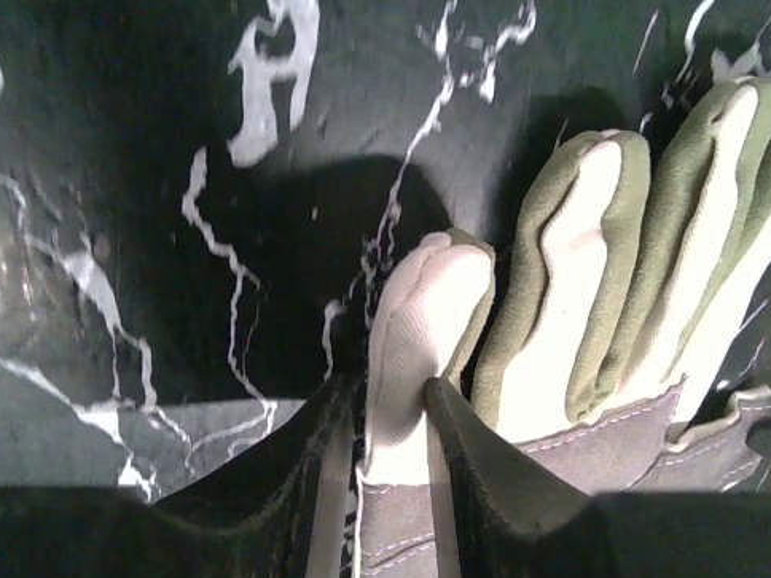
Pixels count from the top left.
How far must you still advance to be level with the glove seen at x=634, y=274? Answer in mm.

22 mm

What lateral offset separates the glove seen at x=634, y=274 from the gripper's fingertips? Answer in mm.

right by 59 mm

